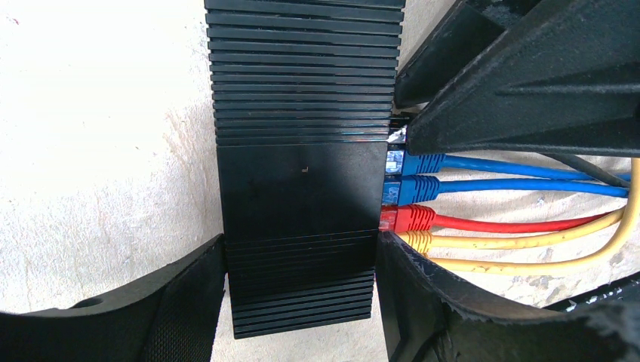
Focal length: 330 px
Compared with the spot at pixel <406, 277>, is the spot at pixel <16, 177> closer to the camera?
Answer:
No
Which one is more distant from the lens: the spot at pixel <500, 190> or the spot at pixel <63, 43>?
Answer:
The spot at pixel <500, 190>, by depth.
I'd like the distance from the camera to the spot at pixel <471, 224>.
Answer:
Maybe 17.1 cm.
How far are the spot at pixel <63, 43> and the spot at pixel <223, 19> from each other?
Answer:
Around 6.0 cm, point to point.
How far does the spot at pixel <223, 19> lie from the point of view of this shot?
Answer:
The depth is 9.9 cm.
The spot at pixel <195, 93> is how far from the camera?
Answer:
Around 12.8 cm.
